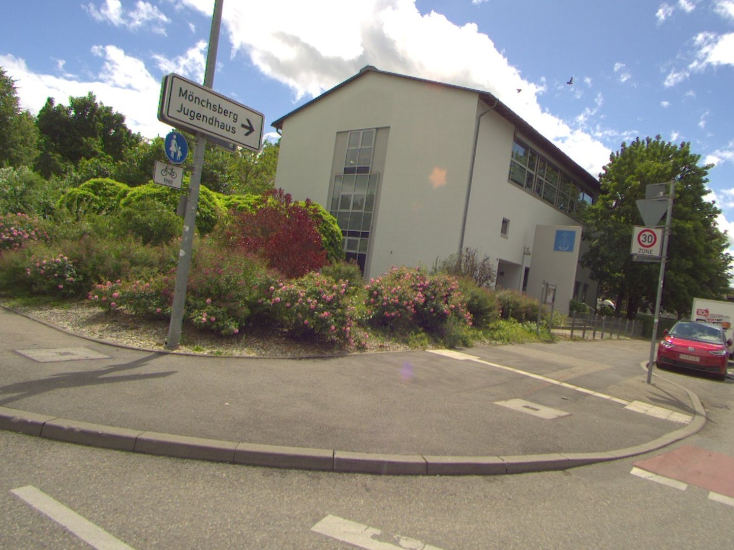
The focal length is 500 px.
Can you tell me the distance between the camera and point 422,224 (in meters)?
27.0

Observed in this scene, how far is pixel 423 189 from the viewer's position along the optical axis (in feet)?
89.3

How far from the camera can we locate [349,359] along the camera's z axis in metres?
8.38

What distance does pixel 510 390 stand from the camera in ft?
25.2

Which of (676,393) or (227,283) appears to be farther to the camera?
(676,393)

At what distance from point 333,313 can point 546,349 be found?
7.58 meters

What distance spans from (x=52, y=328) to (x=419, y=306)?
22.5 feet

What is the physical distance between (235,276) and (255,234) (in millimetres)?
3257

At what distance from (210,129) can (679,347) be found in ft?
44.6

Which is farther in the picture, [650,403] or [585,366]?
[585,366]

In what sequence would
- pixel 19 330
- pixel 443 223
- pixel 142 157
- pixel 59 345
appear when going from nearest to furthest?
1. pixel 59 345
2. pixel 19 330
3. pixel 443 223
4. pixel 142 157

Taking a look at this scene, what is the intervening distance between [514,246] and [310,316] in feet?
78.0

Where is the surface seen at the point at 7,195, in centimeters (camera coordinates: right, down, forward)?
(-1567, -335, 2326)

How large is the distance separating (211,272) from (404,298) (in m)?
4.36

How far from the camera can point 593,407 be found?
24.2 ft

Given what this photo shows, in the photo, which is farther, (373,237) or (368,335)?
(373,237)

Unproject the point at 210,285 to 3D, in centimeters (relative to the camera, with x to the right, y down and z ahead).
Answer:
(-258, 17, 855)

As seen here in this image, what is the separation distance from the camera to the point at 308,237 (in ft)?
37.4

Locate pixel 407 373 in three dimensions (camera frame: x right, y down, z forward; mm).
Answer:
(642, 1490, 7806)

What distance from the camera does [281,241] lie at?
1102 cm

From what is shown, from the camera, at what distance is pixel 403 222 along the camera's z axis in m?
27.9

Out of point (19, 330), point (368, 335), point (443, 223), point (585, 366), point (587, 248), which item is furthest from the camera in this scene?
point (587, 248)

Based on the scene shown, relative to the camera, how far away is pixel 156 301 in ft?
29.8
